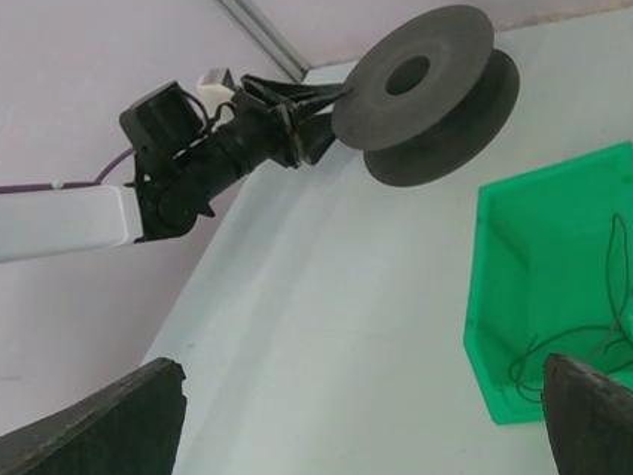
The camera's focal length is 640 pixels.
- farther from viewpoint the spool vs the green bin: spool
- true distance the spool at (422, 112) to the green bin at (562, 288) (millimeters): 235
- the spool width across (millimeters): 169
